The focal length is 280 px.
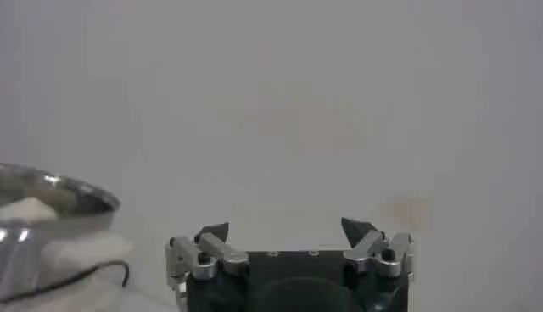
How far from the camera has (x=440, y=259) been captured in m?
0.486

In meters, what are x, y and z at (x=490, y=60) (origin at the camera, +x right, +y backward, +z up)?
(0.394, -0.495, 0.180)

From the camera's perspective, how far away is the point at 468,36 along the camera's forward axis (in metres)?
0.504

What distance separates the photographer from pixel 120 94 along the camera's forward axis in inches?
24.85

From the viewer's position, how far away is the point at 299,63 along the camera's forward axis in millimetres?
560

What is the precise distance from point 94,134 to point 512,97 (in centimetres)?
85.5

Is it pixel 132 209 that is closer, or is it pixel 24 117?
pixel 132 209

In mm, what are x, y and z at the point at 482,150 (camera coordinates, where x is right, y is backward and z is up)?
(372, -488, 17)

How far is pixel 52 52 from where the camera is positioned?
67.8 cm

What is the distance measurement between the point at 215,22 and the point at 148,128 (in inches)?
10.80

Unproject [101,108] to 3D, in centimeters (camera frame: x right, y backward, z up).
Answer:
(-40.1, -63.9, 12.1)

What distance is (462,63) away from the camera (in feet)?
1.651

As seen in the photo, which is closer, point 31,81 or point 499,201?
point 499,201

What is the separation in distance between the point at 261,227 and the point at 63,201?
333 millimetres

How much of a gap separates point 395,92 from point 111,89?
62.0 centimetres

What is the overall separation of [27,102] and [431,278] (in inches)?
38.63

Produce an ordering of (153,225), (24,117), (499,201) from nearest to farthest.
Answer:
(499,201)
(153,225)
(24,117)

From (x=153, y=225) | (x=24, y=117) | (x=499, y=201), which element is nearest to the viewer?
(x=499, y=201)

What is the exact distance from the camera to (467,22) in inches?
19.94

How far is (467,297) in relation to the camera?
18.67 inches

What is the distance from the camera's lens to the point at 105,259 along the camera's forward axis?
28.4cm

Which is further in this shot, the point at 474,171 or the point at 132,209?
the point at 132,209

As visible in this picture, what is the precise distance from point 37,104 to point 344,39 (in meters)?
0.742
